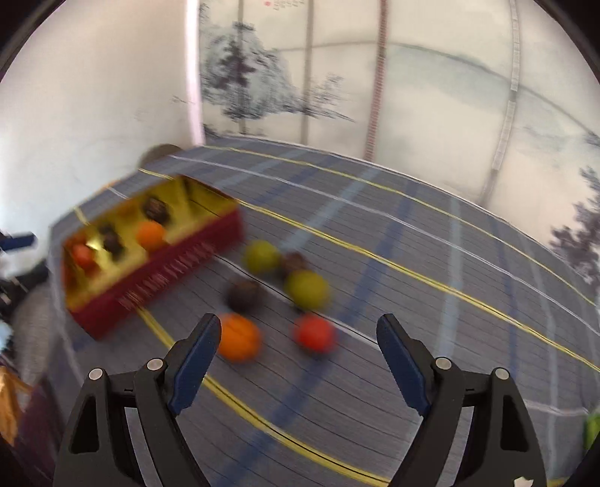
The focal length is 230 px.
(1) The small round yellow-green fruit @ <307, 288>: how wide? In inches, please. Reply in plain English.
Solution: The small round yellow-green fruit @ <307, 288> is roughly 1.6 inches across.
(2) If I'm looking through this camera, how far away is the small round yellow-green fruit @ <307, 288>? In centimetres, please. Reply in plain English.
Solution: The small round yellow-green fruit @ <307, 288> appears at a camera distance of 20.1 centimetres.
